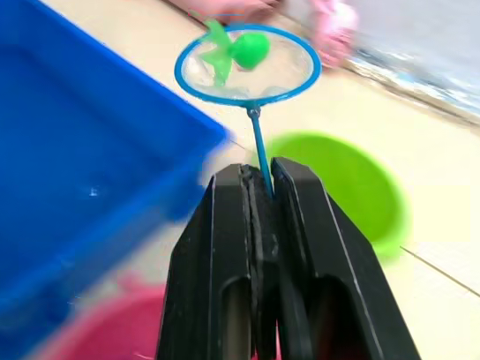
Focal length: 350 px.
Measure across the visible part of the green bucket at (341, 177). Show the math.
Actual span ≈ 12.2 cm
Opposite edges: (292, 133), (407, 235)
Span in the image = √((407 - 292)² + (235 - 133)²) = 154 px
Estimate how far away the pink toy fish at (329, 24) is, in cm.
59.7
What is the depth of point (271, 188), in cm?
8.1
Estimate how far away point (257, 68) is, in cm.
17.6
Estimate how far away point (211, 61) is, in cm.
18.0
